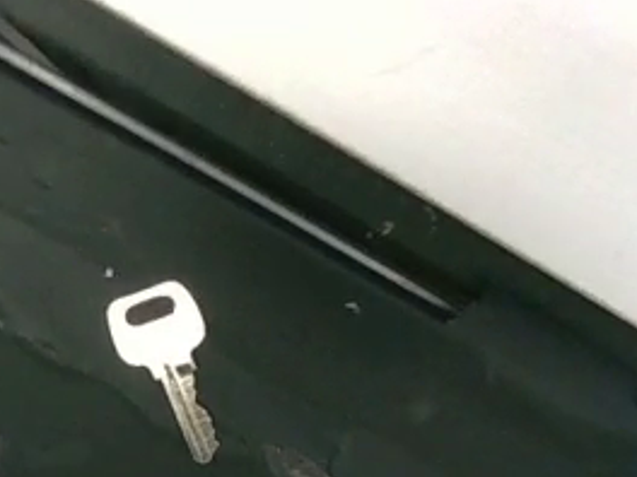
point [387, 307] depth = 0.258 m
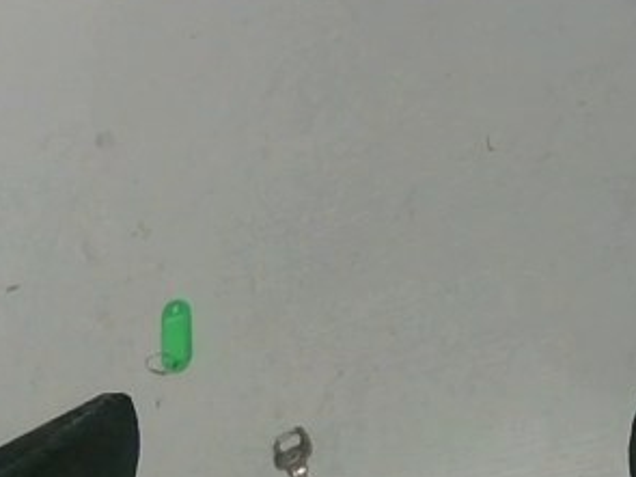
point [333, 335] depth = 0.481 m
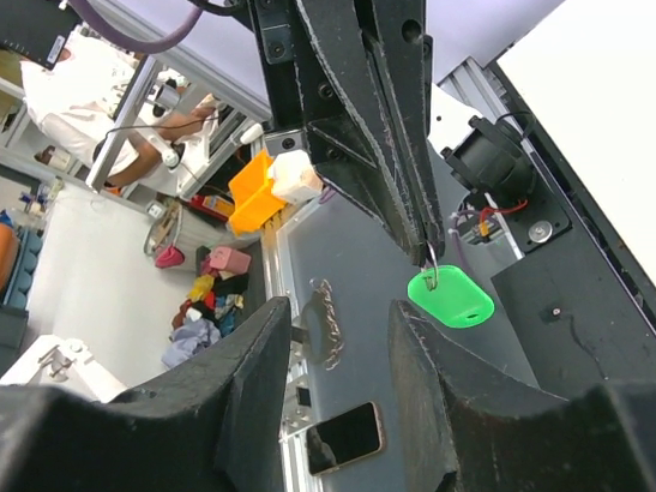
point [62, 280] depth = 2.373 m
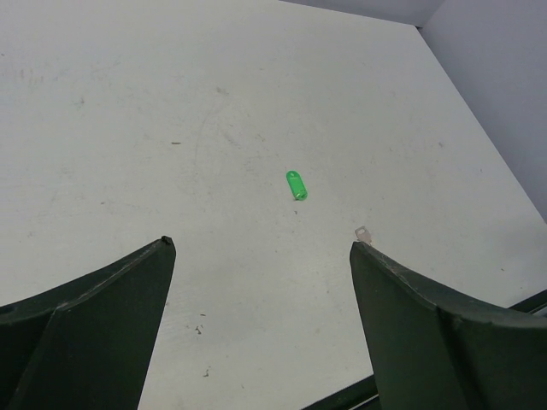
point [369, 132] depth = 0.602 m
